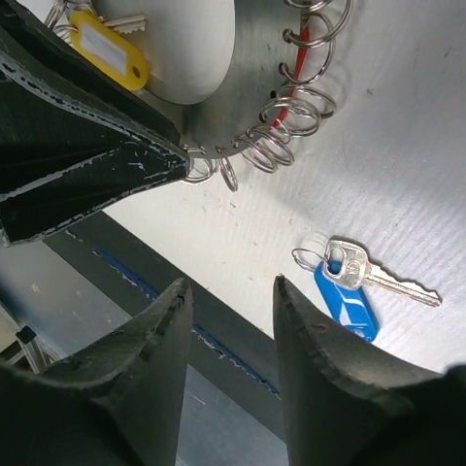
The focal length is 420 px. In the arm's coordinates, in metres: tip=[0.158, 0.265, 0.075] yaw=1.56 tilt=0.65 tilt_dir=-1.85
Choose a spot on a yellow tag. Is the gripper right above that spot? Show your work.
Yellow tag: pixel (99, 43)
Spot straight below the gripper: (315, 202)
Offset right in the image ≈ -0.118 m
Offset up in the image ≈ 0.050 m
Image right, in the arm's axes = (cos(yaw), sin(yaw)) = (cos(1.56), sin(1.56)) = (0.011, 1.000)
Image up, in the arm's axes = (-sin(yaw), cos(yaw)) = (-1.000, 0.011)
Move = offset right · image right + offset up · image up = -0.118 · (0.011, 1.000) + 0.050 · (-1.000, 0.011) = (-0.051, -0.117) m
Target = tip + move = (0.158, 0.265) + (-0.051, -0.117) = (0.107, 0.148) m
Distance to move = √((-0.051)² + (-0.117)²) = 0.128 m
Lined up (within 0.02 m)? 0.128 ≥ 0.02, so no
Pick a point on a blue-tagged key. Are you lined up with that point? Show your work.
Blue-tagged key: pixel (348, 303)
Spot straight below the gripper: (315, 202)
Offset right in the image ≈ 0.026 m
Offset up in the image ≈ -0.049 m
Image right, in the arm's axes = (cos(yaw), sin(yaw)) = (cos(1.56), sin(1.56)) = (0.011, 1.000)
Image up, in the arm's axes = (-sin(yaw), cos(yaw)) = (-1.000, 0.011)
Move = offset right · image right + offset up · image up = 0.026 · (0.011, 1.000) + (-0.049) · (-1.000, 0.011) = (0.049, 0.025) m
Target = tip + move = (0.158, 0.265) + (0.049, 0.025) = (0.207, 0.290) m
Distance to move = √(0.049² + 0.025²) = 0.055 m
Lined up (within 0.02 m)? 0.055 ≥ 0.02, so no
